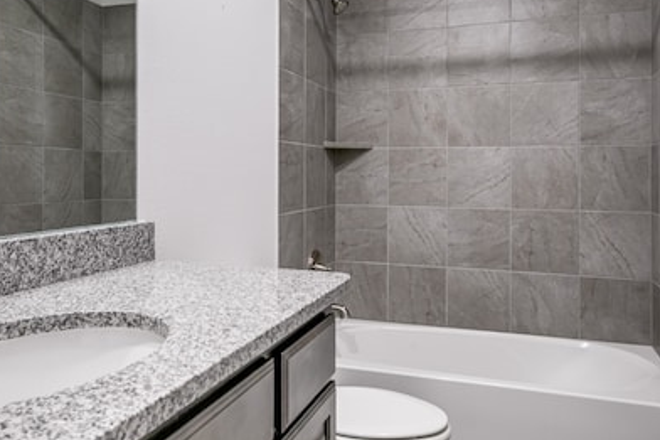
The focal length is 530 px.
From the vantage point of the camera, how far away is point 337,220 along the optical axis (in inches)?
122

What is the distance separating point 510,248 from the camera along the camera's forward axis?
9.22ft

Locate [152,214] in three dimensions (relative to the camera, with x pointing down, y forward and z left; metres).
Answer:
(-0.02, 1.49, 0.50)

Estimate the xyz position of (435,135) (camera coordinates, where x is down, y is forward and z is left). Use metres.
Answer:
(-0.46, 2.87, -0.57)

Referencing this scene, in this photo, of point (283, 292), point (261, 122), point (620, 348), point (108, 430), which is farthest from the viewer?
point (620, 348)

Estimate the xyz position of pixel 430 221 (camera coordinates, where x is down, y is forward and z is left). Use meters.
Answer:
(0.00, 2.93, -0.54)

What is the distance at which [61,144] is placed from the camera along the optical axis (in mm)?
1225

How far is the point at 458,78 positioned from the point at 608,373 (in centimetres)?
158

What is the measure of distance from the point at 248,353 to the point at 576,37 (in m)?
2.52

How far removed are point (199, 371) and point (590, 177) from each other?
2.50 m

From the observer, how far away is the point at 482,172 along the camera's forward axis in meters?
2.82

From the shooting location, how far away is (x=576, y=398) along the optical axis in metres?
2.04

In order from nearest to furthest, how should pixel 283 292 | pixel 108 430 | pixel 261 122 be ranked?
pixel 108 430 → pixel 283 292 → pixel 261 122

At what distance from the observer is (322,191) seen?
287cm

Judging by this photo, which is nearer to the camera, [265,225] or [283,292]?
[283,292]

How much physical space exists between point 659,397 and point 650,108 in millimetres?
1311

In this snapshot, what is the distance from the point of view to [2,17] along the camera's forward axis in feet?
3.40

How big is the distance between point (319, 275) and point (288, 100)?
1361mm

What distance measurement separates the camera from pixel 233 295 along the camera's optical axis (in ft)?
3.40

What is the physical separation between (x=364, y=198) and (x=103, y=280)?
200 centimetres

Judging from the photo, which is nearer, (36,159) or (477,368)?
(36,159)

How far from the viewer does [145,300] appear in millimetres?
999

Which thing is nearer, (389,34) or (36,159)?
(36,159)
